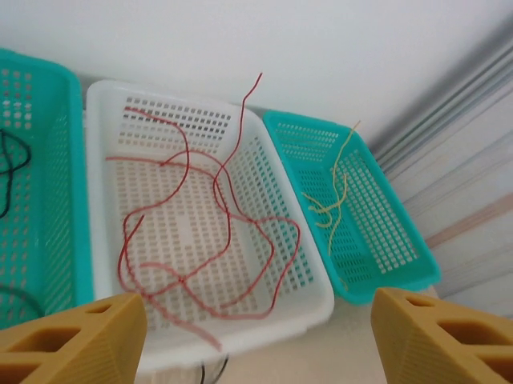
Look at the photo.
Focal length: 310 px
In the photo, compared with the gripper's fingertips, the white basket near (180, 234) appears higher.
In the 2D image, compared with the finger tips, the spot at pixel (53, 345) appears lower.
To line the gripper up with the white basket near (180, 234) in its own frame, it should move 105 mm to the left and 177 mm down.
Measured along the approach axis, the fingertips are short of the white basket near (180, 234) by 298 mm.
